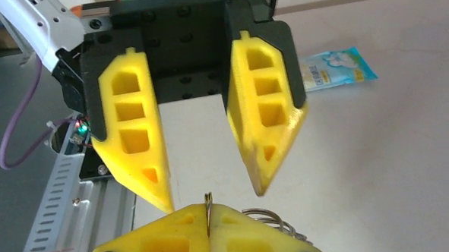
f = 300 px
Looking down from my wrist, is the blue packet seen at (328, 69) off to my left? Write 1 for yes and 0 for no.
0
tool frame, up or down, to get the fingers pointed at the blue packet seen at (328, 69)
down
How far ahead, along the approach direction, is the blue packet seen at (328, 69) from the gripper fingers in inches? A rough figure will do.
about 15 inches
